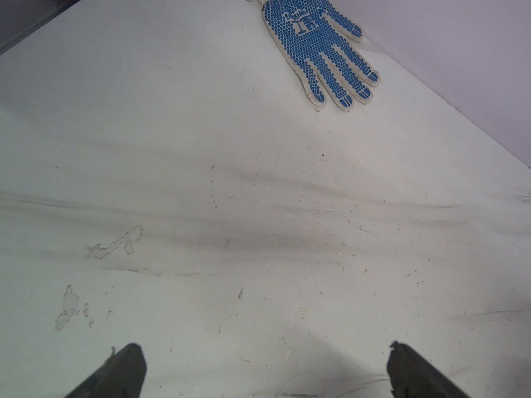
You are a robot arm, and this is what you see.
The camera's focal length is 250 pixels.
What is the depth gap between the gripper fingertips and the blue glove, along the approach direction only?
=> 35 centimeters
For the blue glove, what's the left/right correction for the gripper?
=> 5 centimeters right
